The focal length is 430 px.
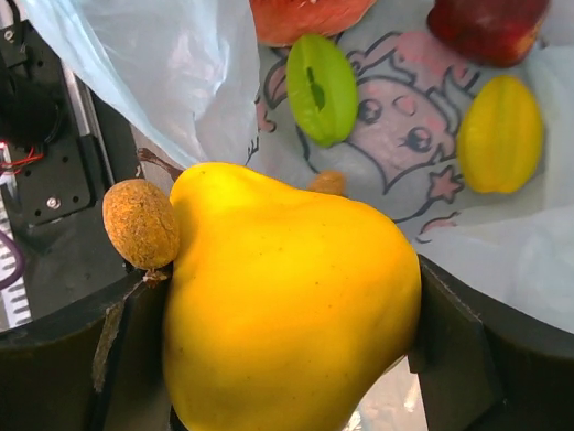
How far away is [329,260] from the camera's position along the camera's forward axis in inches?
3.84

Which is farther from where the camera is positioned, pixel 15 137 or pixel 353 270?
pixel 15 137

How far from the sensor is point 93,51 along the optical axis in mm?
165

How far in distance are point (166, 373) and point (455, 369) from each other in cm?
6.5

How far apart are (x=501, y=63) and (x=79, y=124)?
0.383m

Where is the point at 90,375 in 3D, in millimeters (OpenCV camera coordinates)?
(-34, 28, 77)

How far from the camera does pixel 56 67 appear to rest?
42.4 centimetres

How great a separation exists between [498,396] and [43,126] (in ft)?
1.381

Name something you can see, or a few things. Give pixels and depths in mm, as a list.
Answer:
- yellow fruit (284, 309): 92 mm

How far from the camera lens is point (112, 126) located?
1.407ft

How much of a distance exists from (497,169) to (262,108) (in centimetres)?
20.7

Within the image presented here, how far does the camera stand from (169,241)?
0.356 feet

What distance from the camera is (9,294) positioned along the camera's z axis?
42.2 centimetres

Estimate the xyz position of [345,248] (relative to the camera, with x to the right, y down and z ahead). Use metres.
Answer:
(0.014, 0.008, 0.100)

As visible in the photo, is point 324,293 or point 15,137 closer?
point 324,293

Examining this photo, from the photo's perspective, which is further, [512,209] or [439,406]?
[512,209]

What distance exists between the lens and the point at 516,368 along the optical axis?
0.208ft

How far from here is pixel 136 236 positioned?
0.341 feet
